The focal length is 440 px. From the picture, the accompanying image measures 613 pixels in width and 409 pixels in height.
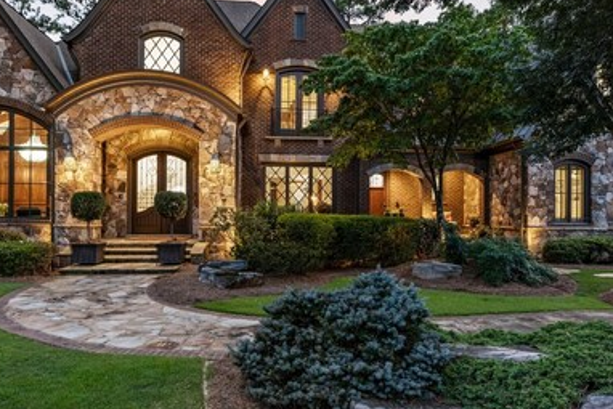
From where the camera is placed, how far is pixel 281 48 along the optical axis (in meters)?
13.8

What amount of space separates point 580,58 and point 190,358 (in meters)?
5.54

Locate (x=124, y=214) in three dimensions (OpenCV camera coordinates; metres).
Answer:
(-5.36, 0.26, 12.99)

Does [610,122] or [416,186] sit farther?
[416,186]

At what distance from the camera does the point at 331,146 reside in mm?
13850

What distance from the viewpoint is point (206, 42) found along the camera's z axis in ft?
43.2

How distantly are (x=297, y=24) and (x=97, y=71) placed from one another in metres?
6.26

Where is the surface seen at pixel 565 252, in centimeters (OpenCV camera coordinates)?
(718, 131, 1219)

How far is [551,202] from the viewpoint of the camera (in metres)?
13.0

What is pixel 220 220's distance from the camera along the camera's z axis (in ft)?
35.7

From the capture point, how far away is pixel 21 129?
11.9 metres

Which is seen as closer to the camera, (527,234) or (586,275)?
(586,275)

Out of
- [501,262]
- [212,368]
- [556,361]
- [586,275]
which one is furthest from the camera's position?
[586,275]

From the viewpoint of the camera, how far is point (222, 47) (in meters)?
13.2

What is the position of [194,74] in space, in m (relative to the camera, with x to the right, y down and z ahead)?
(-3.35, -3.94, 13.11)

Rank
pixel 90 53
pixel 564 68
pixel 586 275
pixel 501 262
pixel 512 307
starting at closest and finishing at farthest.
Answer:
1. pixel 564 68
2. pixel 512 307
3. pixel 501 262
4. pixel 586 275
5. pixel 90 53

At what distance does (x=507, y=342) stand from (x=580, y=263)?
9955 mm

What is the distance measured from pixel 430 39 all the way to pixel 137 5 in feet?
29.8

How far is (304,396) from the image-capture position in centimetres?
300

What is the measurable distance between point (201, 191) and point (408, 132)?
211 inches

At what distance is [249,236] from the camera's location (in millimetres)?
8981

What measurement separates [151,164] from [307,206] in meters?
4.92

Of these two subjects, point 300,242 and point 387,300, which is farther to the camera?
point 300,242
